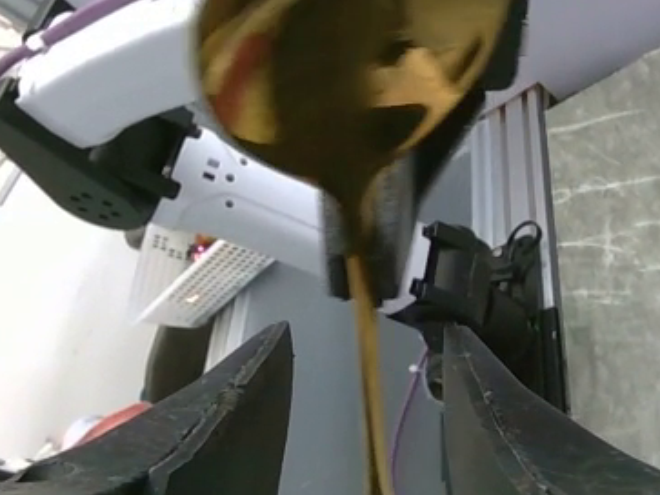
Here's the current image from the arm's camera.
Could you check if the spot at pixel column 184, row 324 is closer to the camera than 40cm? no
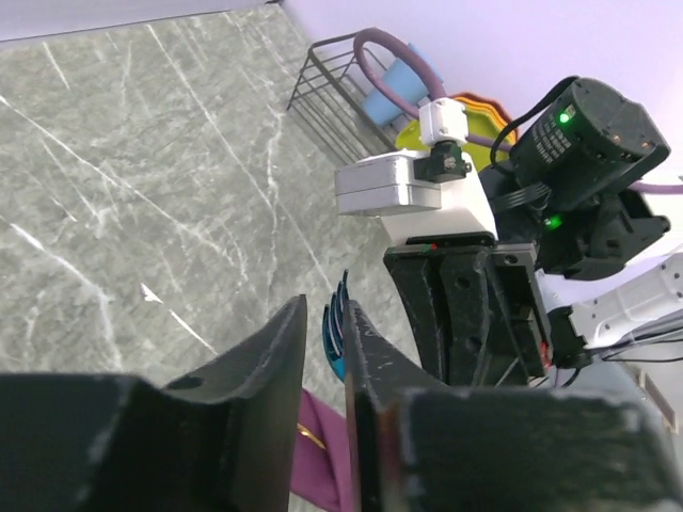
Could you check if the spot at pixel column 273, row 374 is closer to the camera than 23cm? yes
